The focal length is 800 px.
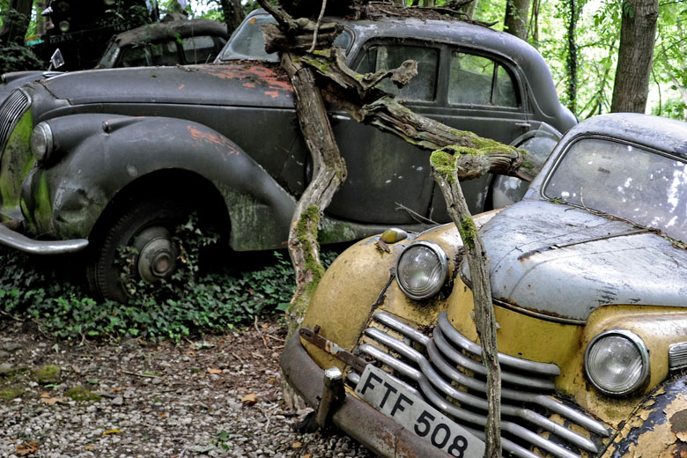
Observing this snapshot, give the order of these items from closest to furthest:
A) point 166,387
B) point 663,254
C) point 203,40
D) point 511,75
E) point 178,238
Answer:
1. point 663,254
2. point 166,387
3. point 178,238
4. point 511,75
5. point 203,40

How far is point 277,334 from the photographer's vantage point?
5.84 meters

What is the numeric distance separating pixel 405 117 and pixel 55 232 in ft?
8.19

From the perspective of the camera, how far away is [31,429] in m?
4.25

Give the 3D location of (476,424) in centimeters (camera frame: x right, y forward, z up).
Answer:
(56, 329, -82)

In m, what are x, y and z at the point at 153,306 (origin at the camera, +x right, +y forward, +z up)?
(-1.32, 5.70, -0.55)

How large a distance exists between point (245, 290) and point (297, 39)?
6.48ft

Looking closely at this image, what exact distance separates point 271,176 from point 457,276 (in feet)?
9.18

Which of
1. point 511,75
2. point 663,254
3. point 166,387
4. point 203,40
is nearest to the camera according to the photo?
point 663,254

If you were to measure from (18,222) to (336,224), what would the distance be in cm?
223

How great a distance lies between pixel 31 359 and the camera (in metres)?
5.06

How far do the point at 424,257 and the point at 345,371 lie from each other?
0.68m

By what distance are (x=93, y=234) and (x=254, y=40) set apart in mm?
2325

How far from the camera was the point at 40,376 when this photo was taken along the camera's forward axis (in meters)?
4.86

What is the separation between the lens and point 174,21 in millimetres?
9844

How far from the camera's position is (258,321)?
5.99 meters

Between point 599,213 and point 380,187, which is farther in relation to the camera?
point 380,187

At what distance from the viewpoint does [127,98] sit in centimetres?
573

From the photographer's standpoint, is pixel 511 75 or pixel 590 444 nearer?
pixel 590 444

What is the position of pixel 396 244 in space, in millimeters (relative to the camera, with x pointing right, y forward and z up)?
(283, 4216, -82)

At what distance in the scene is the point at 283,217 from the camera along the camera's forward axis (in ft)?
19.7

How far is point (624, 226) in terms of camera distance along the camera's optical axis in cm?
398

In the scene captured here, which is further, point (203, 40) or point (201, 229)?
point (203, 40)
